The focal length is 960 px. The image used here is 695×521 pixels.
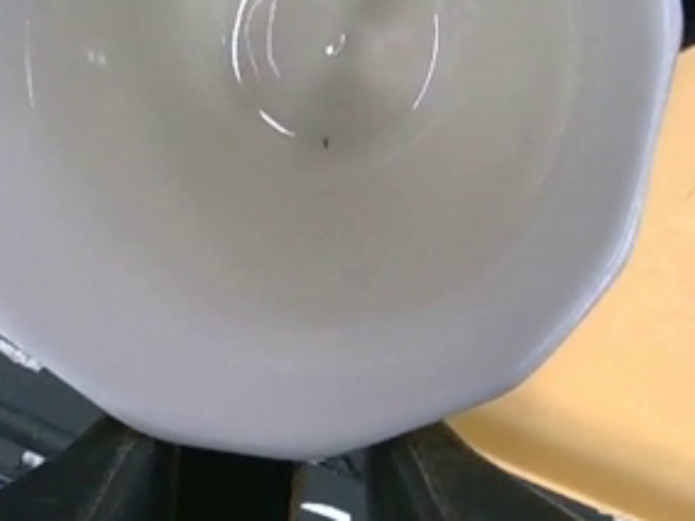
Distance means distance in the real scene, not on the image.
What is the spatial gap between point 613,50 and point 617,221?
0.020 meters

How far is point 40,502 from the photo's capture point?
0.090 metres

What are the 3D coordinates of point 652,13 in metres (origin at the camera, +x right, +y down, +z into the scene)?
(0.033, -0.027, 0.106)

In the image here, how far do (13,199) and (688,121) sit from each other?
15.0 cm

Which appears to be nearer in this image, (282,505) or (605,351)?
(282,505)

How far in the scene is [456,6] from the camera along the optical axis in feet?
0.412

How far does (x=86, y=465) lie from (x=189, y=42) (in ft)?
0.195

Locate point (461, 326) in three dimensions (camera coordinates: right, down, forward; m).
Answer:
(0.013, 0.008, 0.113)

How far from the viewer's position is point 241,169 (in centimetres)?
13.1

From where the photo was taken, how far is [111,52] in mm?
123

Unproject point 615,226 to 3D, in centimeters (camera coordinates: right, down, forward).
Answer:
(2.9, -0.4, 10.7)

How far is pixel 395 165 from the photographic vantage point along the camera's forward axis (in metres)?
0.129

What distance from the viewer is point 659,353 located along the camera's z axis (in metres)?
0.221

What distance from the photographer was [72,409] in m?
0.236

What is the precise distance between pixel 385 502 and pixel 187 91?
0.061 m

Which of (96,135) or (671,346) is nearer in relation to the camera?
(96,135)

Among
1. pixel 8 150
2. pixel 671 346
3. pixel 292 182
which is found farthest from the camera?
pixel 671 346

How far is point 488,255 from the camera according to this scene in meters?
0.116

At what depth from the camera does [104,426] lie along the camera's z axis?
115mm

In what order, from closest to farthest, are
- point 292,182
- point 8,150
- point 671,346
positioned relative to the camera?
point 8,150 → point 292,182 → point 671,346

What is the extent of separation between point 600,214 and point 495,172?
0.054 feet

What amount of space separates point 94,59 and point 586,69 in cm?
6.0

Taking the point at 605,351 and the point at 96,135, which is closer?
the point at 96,135
